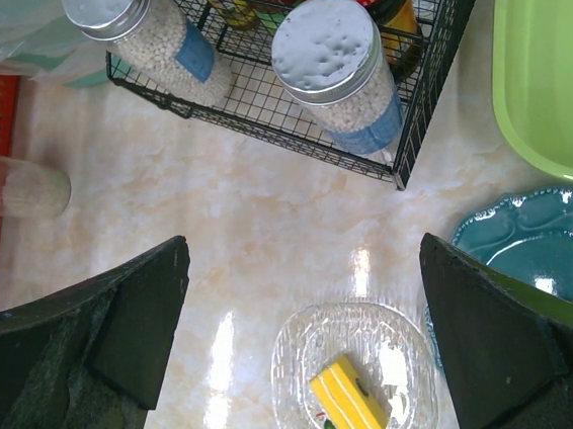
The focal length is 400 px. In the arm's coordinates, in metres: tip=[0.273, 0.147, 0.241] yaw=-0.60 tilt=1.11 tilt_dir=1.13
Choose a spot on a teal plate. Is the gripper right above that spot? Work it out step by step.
Teal plate: pixel (564, 241)
Spot straight below the gripper: (381, 261)
Offset right in the image ≈ 0.148 m
Offset up in the image ≈ 0.015 m
Image right, in the arm's axes = (cos(yaw), sin(yaw)) = (cos(-0.60), sin(-0.60)) = (0.825, -0.565)
Image up, in the arm's axes = (-sin(yaw), cos(yaw)) = (0.565, 0.825)
Move = offset right × image right + offset up × image up = 0.148 × (0.825, -0.565) + 0.015 × (0.565, 0.825) = (0.131, -0.071) m
Target = tip + move = (0.273, 0.147) + (0.131, -0.071) = (0.404, 0.076) m
Length of the move = √(0.131² + (-0.071)²) = 0.149 m
Lined up (within 0.02 m)? 0.149 ≥ 0.02, so no
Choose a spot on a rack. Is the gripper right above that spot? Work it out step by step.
Rack: pixel (258, 110)
Spot straight below the gripper: (381, 261)
Offset right in the image ≈ -0.121 m
Offset up in the image ≈ 0.156 m
Image right, in the arm's axes = (cos(yaw), sin(yaw)) = (cos(-0.60), sin(-0.60)) = (0.825, -0.565)
Image up, in the arm's axes = (-sin(yaw), cos(yaw)) = (0.565, 0.825)
Move = offset right × image right + offset up × image up = -0.121 × (0.825, -0.565) + 0.156 × (0.565, 0.825) = (-0.012, 0.197) m
Target = tip + move = (0.273, 0.147) + (-0.012, 0.197) = (0.261, 0.344) m
Length of the move = √((-0.012)² + 0.197²) = 0.197 m
Lined up (within 0.02 m)? 0.197 ≥ 0.02, so no
